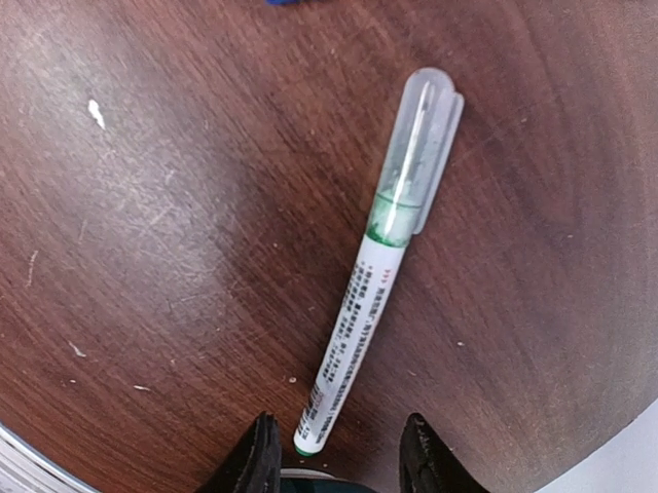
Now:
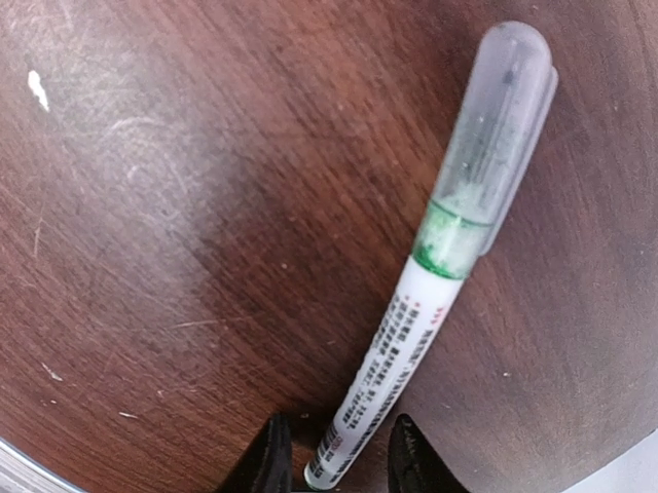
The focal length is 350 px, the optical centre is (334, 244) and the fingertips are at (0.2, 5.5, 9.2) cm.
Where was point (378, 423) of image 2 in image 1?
[351, 376]
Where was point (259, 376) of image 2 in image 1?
[255, 340]
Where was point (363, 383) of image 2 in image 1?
[336, 338]
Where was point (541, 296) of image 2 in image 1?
[478, 272]
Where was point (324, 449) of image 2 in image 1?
[309, 408]
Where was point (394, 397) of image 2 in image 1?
[362, 350]
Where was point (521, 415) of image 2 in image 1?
[484, 388]
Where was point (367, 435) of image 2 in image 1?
[344, 389]
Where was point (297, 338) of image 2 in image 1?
[285, 304]
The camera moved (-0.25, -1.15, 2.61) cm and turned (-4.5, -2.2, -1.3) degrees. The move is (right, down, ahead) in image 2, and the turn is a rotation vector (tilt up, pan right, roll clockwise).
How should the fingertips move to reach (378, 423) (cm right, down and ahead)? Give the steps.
Match in image 1: (351, 376)
Lens distortion: too large to triangulate
Estimated depth: about 7.9 cm
Right of the camera: about 1.1 cm
Down from the camera: about 4.5 cm
From the fingertips = (right, down, depth) - fingertips = (1.1, 4.5, 7.9) - (0.2, 5.5, 9.2) = (0.9, -1.0, -1.3) cm
Between the fingers? maybe
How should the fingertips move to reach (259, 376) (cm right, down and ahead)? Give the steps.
Match in image 1: (255, 340)
Lens distortion: small
Corrected for the turn = (255, 340) rotated by (4.5, 2.2, 1.3) degrees = (269, 309)
Parallax in y = 309 - 376 = -67 px
Pixels from centre = 309 - 244 = 65 px
Depth = (focal length * move down - pixels from centre * move ahead) / parallax = (350 * (-1.15) - 65 * 2.61) / (-67) = (-402.5 - 169.65) / (-67) = -572.15 / (-67) = 8.5 cm
Right of the camera: about -1.9 cm
Down from the camera: about 3.4 cm
From the fingertips = (right, down, depth) - fingertips = (-1.9, 3.4, 8.5) - (0.2, 5.5, 9.2) = (-2.1, -2.1, -0.7) cm
Between the fingers? no
